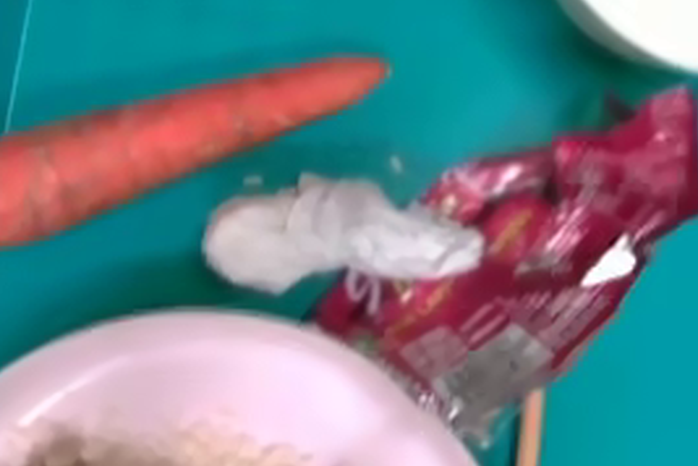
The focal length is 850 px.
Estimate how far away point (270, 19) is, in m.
0.259
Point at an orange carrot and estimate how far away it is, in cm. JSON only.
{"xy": [155, 147], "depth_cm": 23.6}
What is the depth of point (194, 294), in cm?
26.1
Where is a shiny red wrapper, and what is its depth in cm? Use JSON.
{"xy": [531, 265], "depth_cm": 25.2}
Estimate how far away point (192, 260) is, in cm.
26.0
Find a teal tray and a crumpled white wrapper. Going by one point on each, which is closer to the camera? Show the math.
Teal tray: pixel (681, 409), depth ≈ 28.5 cm
Crumpled white wrapper: pixel (328, 234), depth ≈ 23.9 cm
Comparison: 23.9 < 28.5
Closer to the camera: crumpled white wrapper
